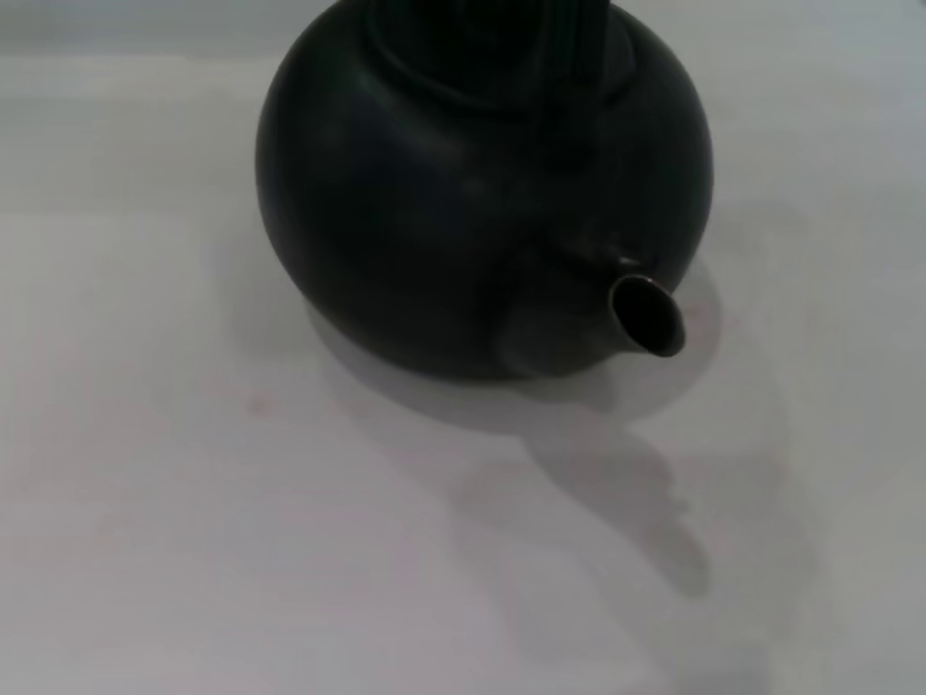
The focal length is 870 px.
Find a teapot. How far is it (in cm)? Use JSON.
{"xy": [485, 190], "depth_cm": 21.0}
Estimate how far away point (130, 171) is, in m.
0.320
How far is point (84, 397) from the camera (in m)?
0.252
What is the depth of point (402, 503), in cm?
24.0
